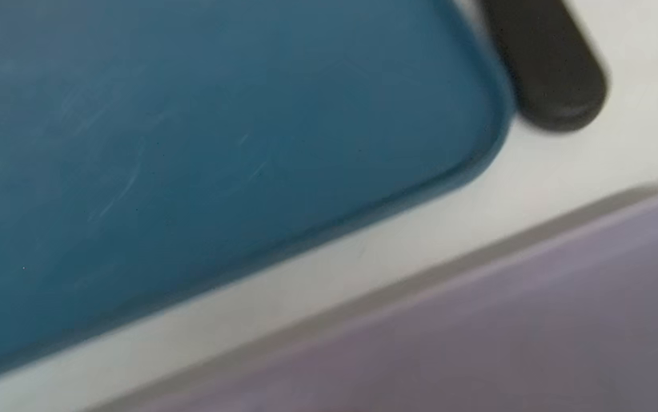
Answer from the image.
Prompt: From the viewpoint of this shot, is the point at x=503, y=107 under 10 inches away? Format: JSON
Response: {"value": true}

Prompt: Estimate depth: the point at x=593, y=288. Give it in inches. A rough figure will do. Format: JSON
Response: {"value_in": 7}

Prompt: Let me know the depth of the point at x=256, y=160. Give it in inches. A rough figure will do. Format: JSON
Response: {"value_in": 8}

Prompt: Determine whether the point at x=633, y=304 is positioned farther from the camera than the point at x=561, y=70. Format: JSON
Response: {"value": false}

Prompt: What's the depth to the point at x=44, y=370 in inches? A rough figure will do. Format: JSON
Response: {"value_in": 7}

